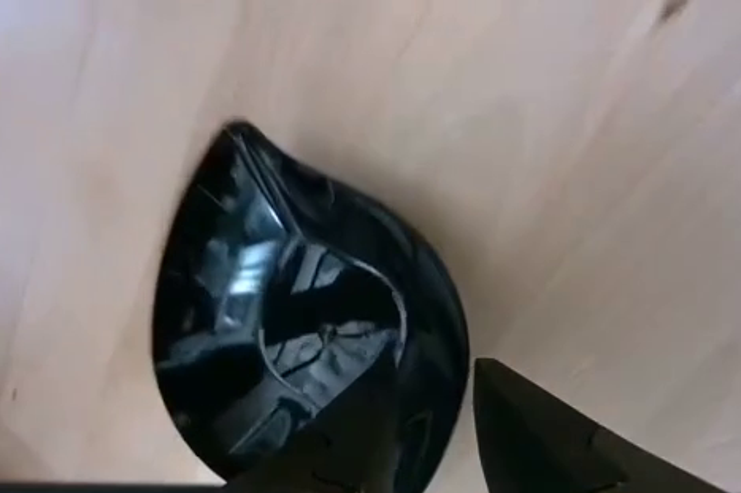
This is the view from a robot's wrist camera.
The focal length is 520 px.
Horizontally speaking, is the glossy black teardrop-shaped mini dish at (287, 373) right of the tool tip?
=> no
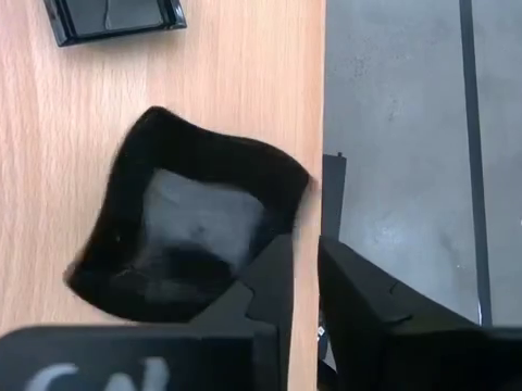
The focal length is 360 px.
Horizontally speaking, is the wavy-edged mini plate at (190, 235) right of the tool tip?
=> no
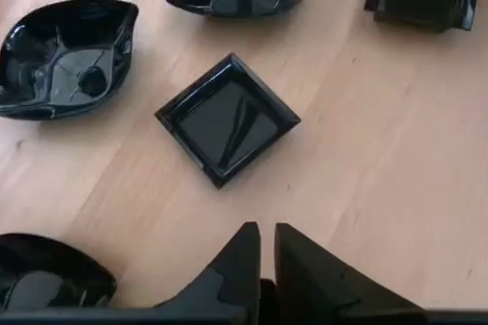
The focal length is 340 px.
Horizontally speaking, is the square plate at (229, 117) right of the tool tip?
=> no
